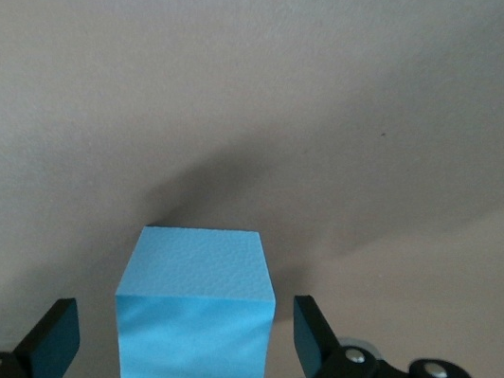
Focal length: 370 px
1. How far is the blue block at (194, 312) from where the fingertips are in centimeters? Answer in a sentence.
Measured from the fingertips, the blue block at (194, 312) is 3.2 centimetres away.
